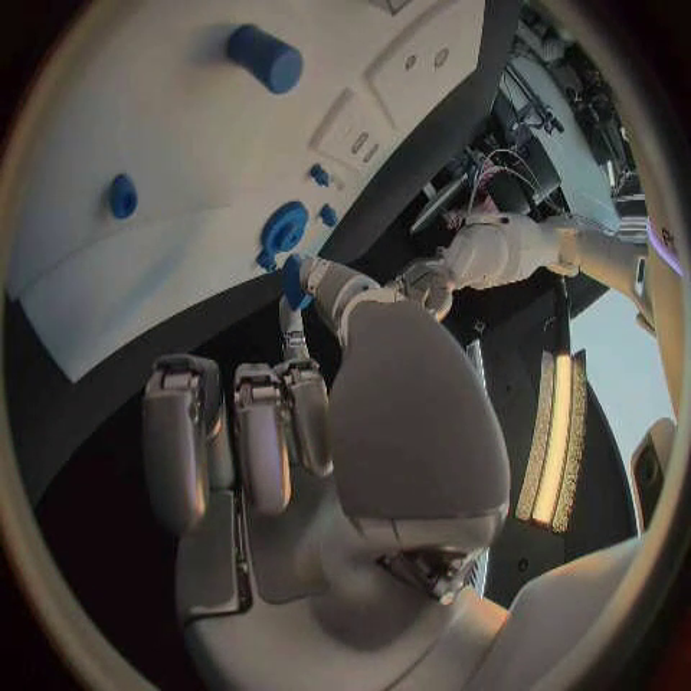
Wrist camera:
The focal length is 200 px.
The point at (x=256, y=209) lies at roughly 153 mm from the camera.
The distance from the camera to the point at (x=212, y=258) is 154 mm.
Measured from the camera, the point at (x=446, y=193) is 1191 mm away.
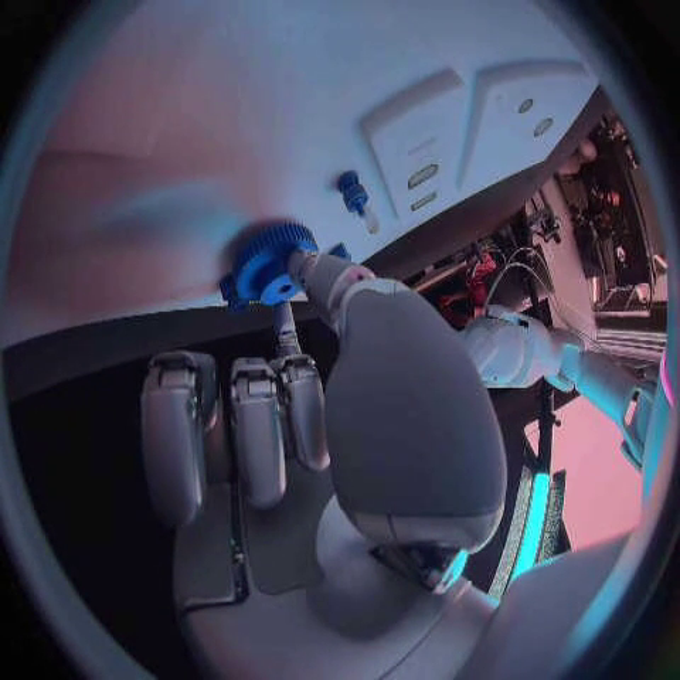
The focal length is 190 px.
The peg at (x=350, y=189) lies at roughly 95 mm from the camera.
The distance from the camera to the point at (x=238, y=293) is 130 mm.
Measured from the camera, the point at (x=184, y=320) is 151 mm away.
